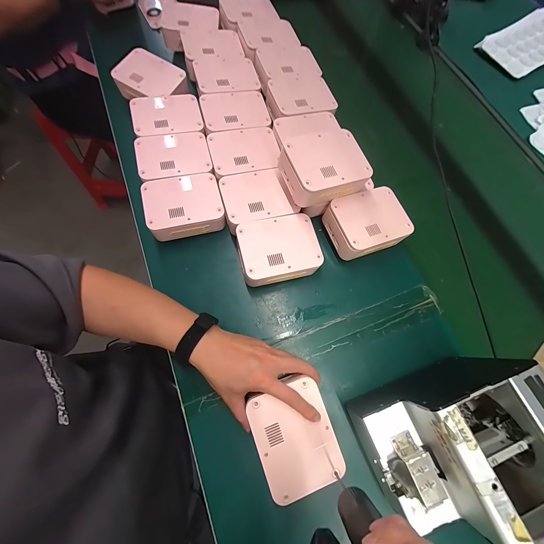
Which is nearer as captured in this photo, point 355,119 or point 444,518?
point 444,518

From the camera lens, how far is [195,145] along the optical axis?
18.12 inches

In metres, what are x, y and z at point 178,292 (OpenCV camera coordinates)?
(-0.158, 0.034, 0.414)

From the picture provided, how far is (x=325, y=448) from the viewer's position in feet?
1.023

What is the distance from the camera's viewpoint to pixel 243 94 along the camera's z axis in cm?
50.5

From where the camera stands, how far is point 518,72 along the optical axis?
603 millimetres

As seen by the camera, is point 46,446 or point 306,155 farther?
point 306,155

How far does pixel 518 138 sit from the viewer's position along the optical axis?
55.8 centimetres

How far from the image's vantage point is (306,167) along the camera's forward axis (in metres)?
0.360

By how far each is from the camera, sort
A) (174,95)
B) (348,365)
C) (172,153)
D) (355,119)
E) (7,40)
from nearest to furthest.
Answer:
(348,365) < (172,153) < (174,95) < (7,40) < (355,119)

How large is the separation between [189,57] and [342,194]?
448 mm

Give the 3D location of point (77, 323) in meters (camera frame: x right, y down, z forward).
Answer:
(-0.260, 0.069, 0.330)

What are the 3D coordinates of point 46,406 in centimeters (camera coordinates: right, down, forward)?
(-19.4, 11.7, 21.3)

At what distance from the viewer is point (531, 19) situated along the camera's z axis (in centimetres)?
68.6

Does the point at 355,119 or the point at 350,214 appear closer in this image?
the point at 350,214

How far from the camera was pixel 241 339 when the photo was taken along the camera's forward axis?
336mm

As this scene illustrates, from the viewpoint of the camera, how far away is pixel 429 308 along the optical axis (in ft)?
1.367

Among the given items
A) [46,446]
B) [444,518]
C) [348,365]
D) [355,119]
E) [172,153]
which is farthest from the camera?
[355,119]

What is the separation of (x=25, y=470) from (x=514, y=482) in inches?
18.05

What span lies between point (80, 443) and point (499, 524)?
37.8cm

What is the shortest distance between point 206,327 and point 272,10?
0.743m

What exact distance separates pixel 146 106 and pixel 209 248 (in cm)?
30.7

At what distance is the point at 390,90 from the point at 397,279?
32.66 inches
